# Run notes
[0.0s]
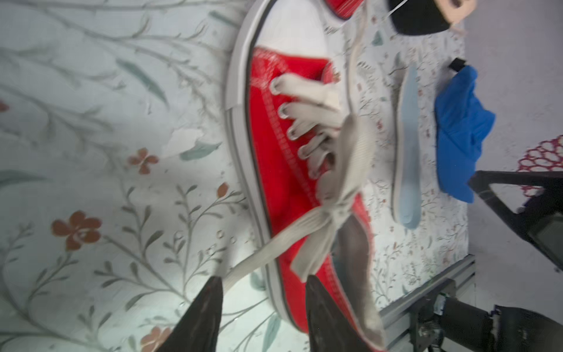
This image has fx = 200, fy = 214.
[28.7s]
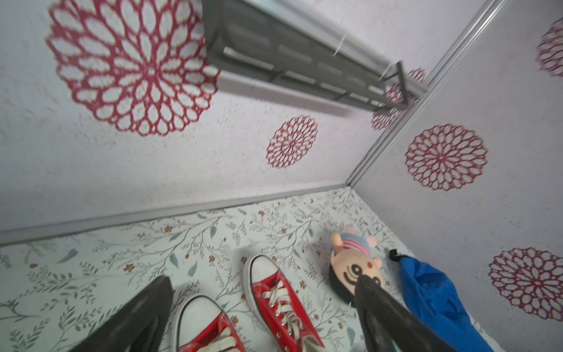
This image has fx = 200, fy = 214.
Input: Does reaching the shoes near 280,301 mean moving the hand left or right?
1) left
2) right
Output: 2)
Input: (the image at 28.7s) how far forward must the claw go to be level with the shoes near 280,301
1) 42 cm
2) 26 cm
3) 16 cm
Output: 3)
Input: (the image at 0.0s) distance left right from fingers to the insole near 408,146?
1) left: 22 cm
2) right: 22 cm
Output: 2)
